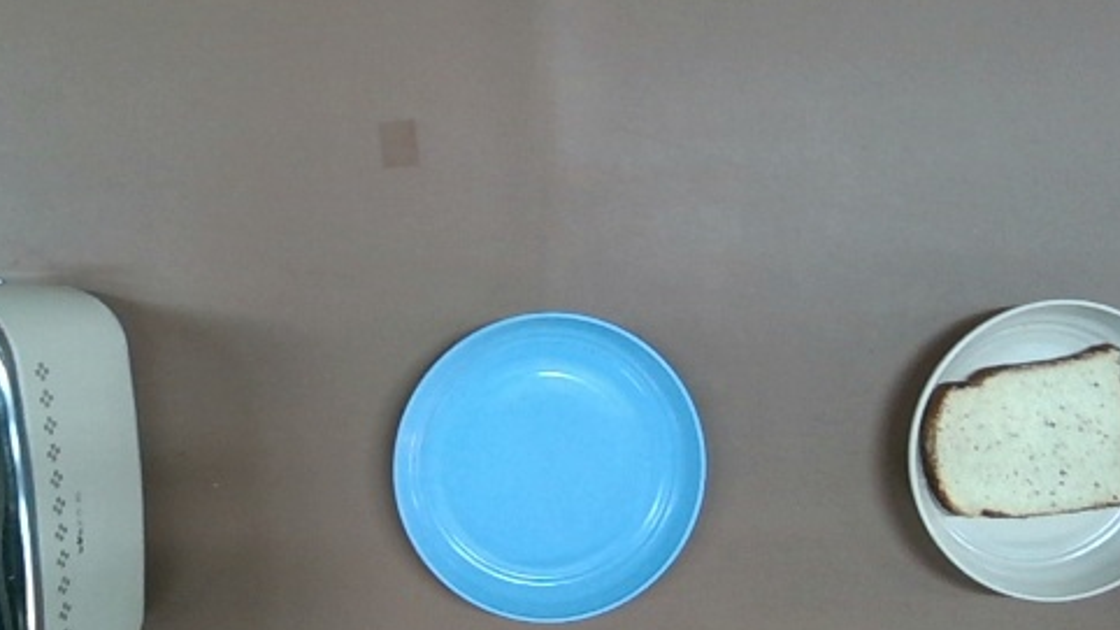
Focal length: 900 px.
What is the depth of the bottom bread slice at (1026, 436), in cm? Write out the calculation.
Real size ≈ 9.9 cm
Edges: (1017, 366), (1038, 515)
Size in pixels = √((1038 − 1017)² + (515 − 366)²) = 150 px
Depth = focal length × real size / size in pixels = 900 × 9.9 / 150 = 59.4 cm
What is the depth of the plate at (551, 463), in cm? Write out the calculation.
Real size ≈ 19.9 cm
Edges: (393, 467), (705, 467)
Size in pixels = 705 − 393 = 312 px
Depth = focal length × real size / size in pixels = 900 × 19.9 / 312 = 57.4 cm
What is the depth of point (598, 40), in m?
0.577
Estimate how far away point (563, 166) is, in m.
0.581
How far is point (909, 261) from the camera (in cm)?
59.2
